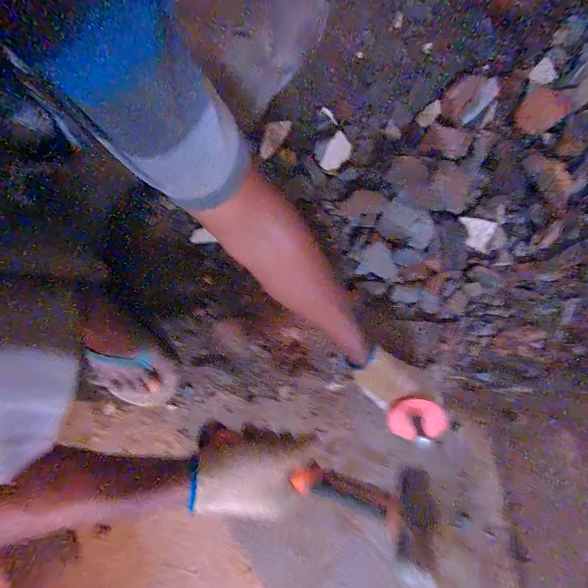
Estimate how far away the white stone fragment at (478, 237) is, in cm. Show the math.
Endpoints: (461, 223), (497, 223)
Real span: about 6.6 cm
Apparent span = 497 - 461 = 36 px
Focal length: about 290 px
Distance = focal length * real span / apparent span = 290 * 6.6 / 36 = 53.2 cm
